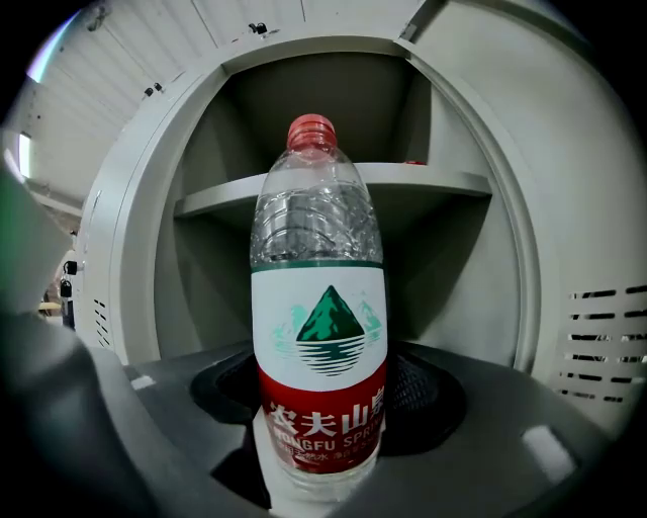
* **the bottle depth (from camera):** 4.9 cm
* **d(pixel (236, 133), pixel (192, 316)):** 28.3 cm
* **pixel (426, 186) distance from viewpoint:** 9.6 cm
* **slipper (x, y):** Not found
